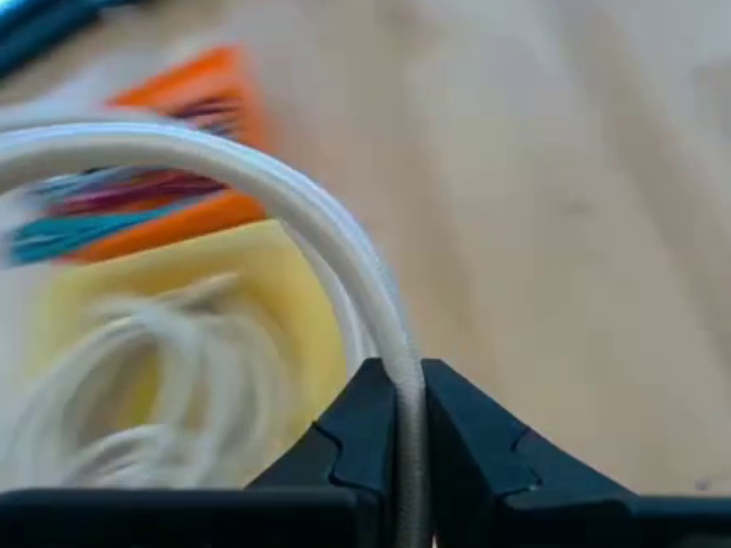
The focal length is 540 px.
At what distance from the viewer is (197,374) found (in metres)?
0.271

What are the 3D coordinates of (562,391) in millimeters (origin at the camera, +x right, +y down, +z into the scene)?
(94, 56, 261)

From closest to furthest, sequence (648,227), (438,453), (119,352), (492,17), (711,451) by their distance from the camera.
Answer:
(438,453), (711,451), (648,227), (119,352), (492,17)

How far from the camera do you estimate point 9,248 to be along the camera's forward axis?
0.337 meters

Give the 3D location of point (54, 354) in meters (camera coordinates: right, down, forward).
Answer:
(-0.187, 0.049, 0.319)

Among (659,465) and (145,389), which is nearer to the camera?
(659,465)

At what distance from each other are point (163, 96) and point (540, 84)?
241 mm

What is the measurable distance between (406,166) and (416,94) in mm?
51

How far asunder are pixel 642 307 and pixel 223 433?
0.207 meters

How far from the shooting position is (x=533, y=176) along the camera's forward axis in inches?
11.83

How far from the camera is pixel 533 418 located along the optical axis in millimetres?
261

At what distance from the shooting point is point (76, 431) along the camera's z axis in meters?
0.296

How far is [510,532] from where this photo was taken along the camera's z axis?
55 mm

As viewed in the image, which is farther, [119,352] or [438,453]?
[119,352]

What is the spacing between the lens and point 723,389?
0.237 metres

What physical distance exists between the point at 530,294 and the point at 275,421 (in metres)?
0.144

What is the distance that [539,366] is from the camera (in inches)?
10.56

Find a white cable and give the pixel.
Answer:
(311, 233)
